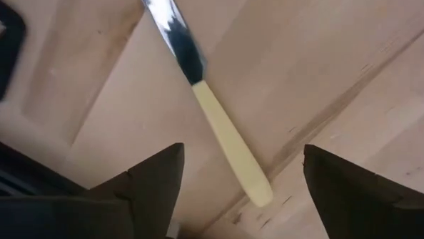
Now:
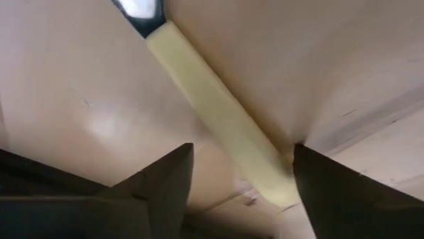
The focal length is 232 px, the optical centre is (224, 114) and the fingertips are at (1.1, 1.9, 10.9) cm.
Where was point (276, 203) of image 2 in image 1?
[258, 204]
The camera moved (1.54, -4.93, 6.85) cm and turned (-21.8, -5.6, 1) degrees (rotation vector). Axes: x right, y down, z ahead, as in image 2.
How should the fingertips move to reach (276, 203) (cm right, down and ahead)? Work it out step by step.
Same point in image 1: (258, 204)
Lens distortion: small
With the camera's turn undone = (258, 204) rotated by (21.8, 5.6, -1) degrees = (279, 112)
Parallax in y = 112 - 203 = -91 px
Pixels from centre = 112 - 114 = -2 px
Depth = (focal length * move down - pixels from centre * move ahead) / parallax = (232 * (-4.93) - (-2) * 6.85) / (-91) = (-1143.76 - (-13.7)) / (-91) = -1130.06 / (-91) = 12.4 cm
Right of the camera = (x - centre x) * depth / focal length = (276 - 224) * 12.4 / 232 = 2.8 cm
Down from the camera = (y - centre y) * depth / focal length = (203 - 114) * 12.4 / 232 = 4.8 cm
From the fingertips = (right, down, depth) - fingertips = (2.8, 4.8, 12.4) - (1.1, 1.9, 10.9) = (1.7, 2.9, 1.5) cm
Between the fingers? no
